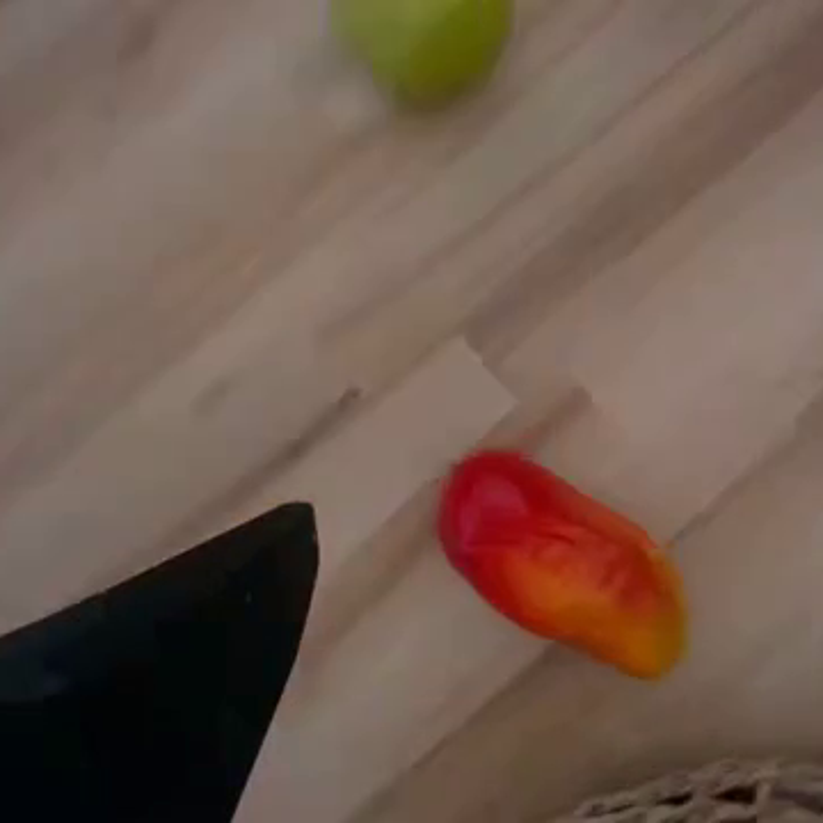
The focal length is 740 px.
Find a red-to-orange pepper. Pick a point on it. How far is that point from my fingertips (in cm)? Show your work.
Where the fingertips would meet: at (592, 547), depth ~ 11.0 cm
Red-to-orange pepper: at (563, 563), depth ~ 28.6 cm
Ahead = object depth - fingertip depth = 28.6 - 11.0 = 17.6 cm
Right of the fingertips ~ 0.5 cm
Down from the fingertips ~ 3.7 cm
Distance = sqrt(ahead**2 + right**2 + down**2) = sqrt(17.6**2 + 0.5**2 + 3.7**2) = 18.0 cm
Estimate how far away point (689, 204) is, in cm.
33.9
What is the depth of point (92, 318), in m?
0.319
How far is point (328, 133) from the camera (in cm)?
32.5
